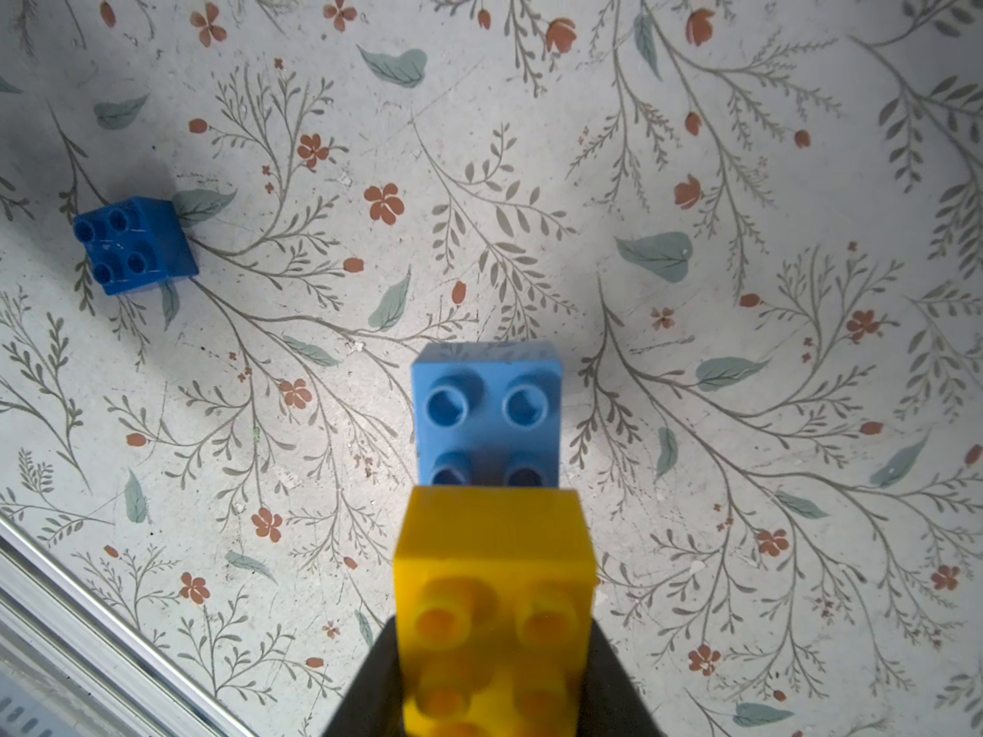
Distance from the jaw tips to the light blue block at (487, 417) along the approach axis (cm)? 1.5 cm.
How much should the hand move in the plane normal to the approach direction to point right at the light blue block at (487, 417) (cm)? Left by 0.2 cm; up by 4.3 cm.
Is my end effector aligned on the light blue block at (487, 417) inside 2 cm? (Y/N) N.
